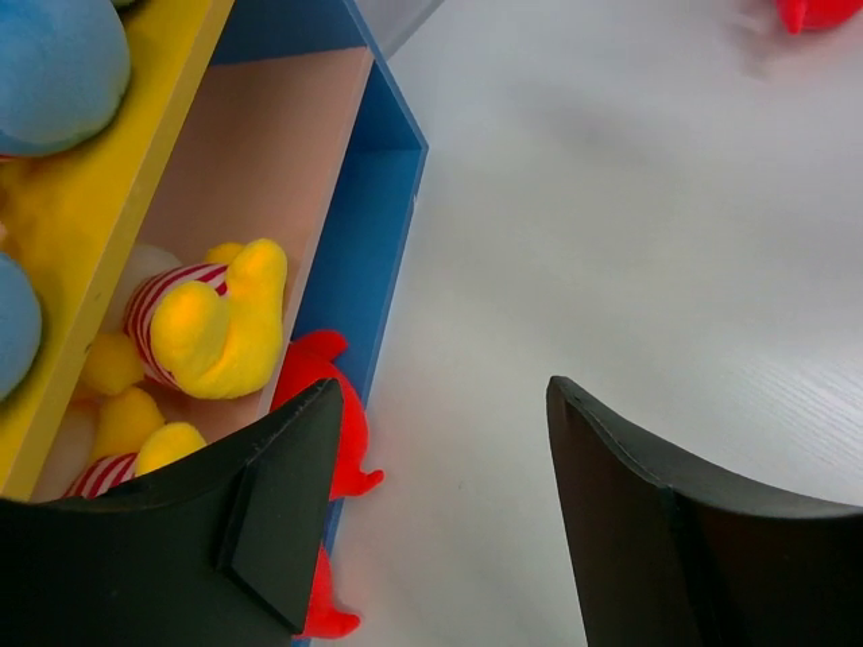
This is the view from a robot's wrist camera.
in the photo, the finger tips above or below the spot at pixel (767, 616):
above
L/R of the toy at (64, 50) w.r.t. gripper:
left
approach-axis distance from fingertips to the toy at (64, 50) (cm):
15
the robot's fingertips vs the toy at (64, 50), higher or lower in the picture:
lower
